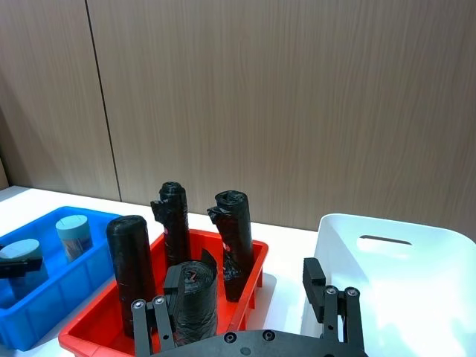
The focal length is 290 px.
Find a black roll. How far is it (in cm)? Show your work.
Position in the image: (128, 236)
Endpoints: (116, 278), (151, 272)
Span in the image = sqrt((151 - 116)^2 + (278 - 272)^2) = 36 px
Physical span ≈ 4.0 cm
Depth = focal length * physical span / span in the image = 290 * 4.0 / 36 = 32.2 cm
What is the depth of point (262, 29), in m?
0.520
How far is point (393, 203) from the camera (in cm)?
55.6
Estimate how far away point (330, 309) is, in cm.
12.6
